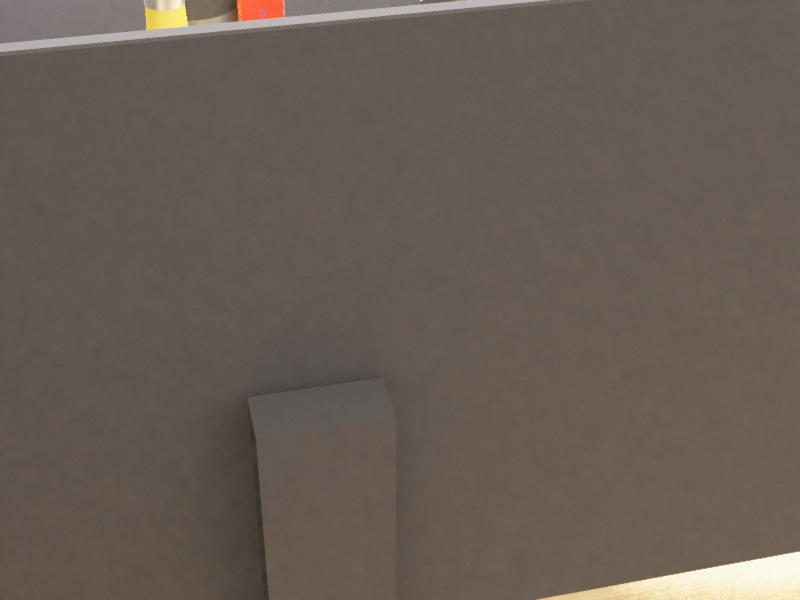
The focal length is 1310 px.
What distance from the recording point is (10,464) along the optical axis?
0.515 metres

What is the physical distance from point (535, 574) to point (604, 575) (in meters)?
0.037

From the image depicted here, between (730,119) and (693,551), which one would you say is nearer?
(730,119)

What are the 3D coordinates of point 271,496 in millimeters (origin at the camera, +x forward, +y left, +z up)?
(521, 51, -78)

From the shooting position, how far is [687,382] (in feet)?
1.885

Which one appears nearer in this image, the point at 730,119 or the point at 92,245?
the point at 92,245

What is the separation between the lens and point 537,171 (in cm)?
48.9

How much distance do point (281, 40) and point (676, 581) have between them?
0.501 metres

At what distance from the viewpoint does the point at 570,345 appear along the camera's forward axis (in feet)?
1.789

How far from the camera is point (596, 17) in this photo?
0.456m

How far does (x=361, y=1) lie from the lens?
8.015 ft

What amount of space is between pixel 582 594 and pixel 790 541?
173mm

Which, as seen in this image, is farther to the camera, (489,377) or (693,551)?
(693,551)

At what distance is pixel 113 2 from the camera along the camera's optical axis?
232.3cm

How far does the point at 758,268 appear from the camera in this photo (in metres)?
0.544

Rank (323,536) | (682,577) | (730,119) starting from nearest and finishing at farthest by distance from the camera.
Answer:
(730,119) → (323,536) → (682,577)

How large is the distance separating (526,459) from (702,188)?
0.482 feet

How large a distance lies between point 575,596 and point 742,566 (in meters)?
0.109

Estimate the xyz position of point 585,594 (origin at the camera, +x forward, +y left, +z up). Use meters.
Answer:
(0.800, -0.113, -0.179)

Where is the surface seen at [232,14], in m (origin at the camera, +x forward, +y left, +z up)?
(1.110, 0.142, 0.242)

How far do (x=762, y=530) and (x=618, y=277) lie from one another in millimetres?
195

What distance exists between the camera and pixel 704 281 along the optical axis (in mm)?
541

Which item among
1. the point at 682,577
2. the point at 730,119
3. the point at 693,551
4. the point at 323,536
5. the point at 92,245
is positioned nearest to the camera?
the point at 92,245
